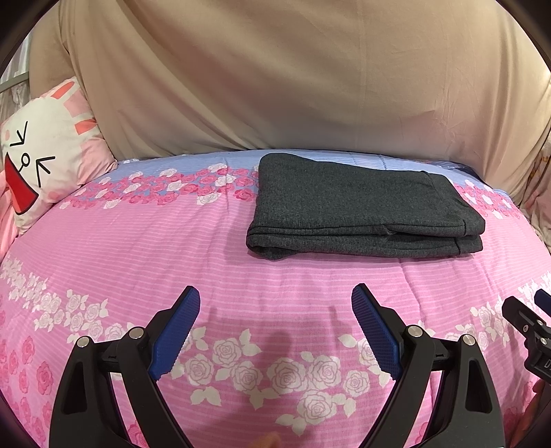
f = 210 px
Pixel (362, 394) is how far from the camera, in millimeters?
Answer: 104 millimeters
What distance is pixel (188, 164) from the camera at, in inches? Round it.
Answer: 16 inches
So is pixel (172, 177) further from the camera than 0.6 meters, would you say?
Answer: no
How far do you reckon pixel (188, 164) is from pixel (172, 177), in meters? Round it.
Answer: 0.06 meters
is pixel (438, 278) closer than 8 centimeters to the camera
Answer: no
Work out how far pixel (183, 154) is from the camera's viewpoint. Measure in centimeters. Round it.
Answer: 46 centimeters
